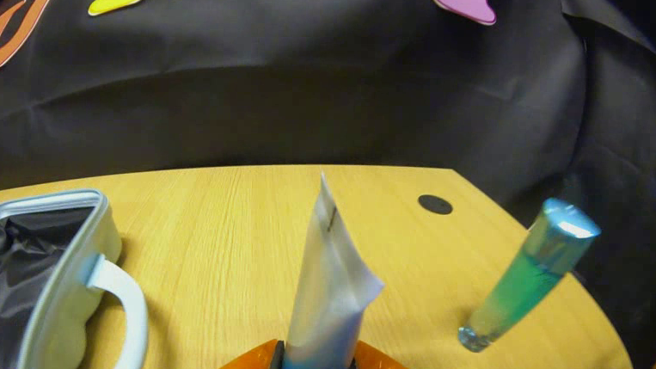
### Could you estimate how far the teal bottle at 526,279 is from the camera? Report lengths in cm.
Looks like 12.1 centimeters.

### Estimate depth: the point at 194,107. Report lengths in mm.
The depth is 360 millimeters.

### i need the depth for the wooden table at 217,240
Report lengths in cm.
Maybe 25.2 centimeters.

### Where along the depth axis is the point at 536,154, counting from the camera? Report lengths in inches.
Estimated at 17.8 inches.

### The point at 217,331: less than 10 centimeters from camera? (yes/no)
no

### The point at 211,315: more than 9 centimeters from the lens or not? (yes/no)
yes

